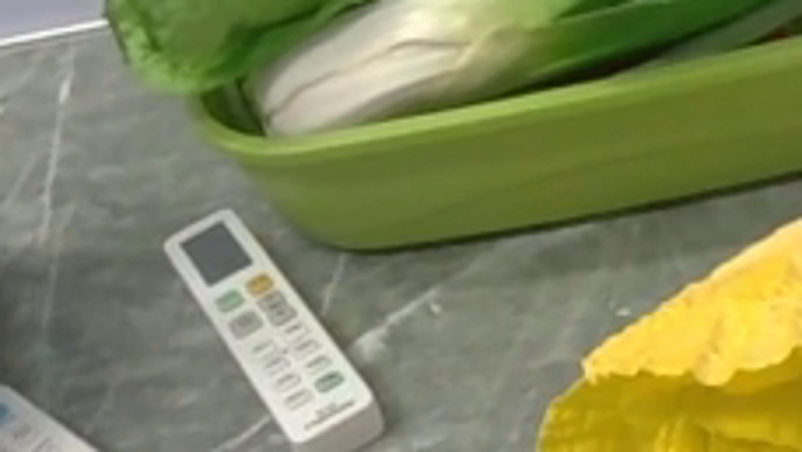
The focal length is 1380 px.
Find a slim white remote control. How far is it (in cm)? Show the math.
Pixel: (302, 376)
Opposite edges: (237, 360), (311, 314)
Span in pixels = √((311 - 237)² + (360 - 314)²) = 87 px
True span ≈ 3.4 cm
Distance from the camera = focal length × true span / span in pixels = 1380 × 3.4 / 87 = 53.9 cm
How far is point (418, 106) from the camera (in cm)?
52.2
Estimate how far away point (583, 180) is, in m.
0.542
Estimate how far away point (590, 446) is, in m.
0.459
